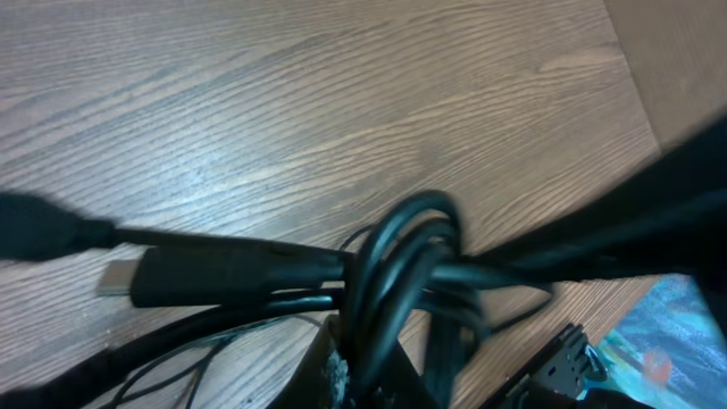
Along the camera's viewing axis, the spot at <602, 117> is 64 cm out.
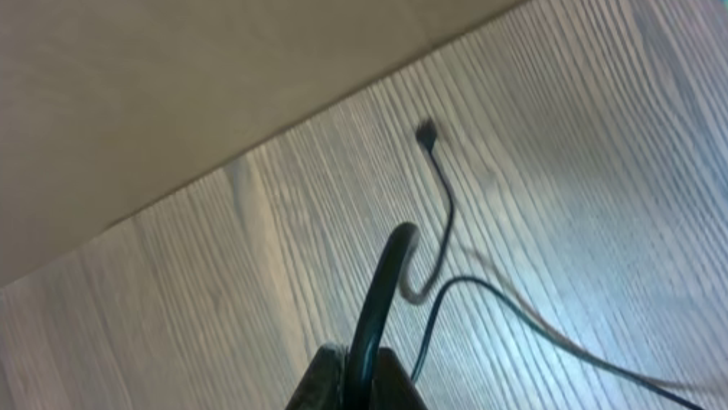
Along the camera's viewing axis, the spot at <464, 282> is 39 cm out.
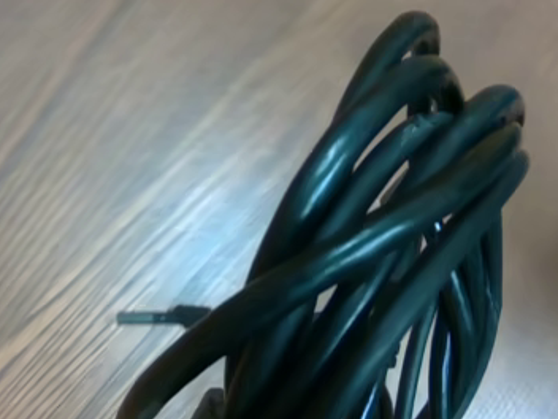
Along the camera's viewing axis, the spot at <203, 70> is 40 cm out.
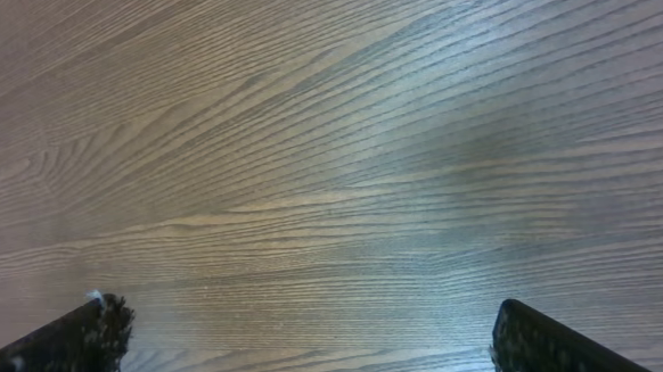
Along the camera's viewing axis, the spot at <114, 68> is 40 cm out.
